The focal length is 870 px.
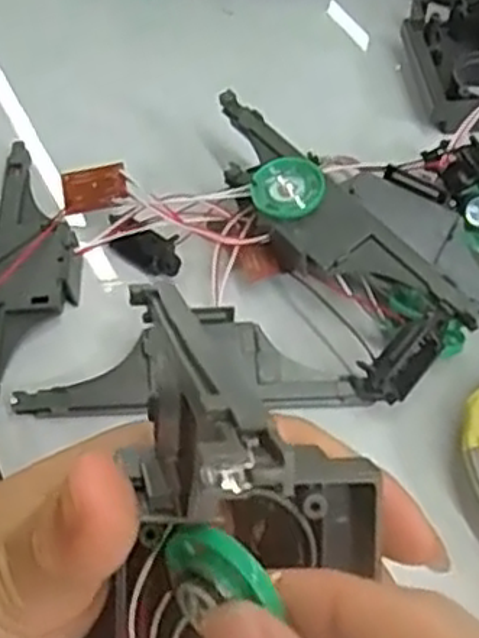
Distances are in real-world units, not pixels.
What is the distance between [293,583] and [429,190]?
0.219 m

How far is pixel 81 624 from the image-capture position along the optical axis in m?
0.188

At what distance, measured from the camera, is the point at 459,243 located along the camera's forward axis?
0.355m

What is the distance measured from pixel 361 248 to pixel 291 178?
0.125ft

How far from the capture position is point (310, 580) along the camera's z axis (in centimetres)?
17.3

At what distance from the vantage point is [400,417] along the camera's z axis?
12.93 inches

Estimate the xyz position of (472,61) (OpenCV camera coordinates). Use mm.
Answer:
(113, -125, 419)

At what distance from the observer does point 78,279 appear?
0.351 meters

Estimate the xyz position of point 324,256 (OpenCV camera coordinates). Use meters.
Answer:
(0.032, -0.025, 0.335)

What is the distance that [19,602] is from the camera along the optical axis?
17.9 centimetres

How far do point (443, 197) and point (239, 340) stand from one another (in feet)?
0.334

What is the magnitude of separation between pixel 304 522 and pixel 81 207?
20.9cm

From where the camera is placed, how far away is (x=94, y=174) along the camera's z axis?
0.364 m

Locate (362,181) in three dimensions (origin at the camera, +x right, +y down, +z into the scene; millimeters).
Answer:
(50, -57, 357)

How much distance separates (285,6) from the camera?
1.534 ft

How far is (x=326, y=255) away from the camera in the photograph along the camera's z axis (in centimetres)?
33.5
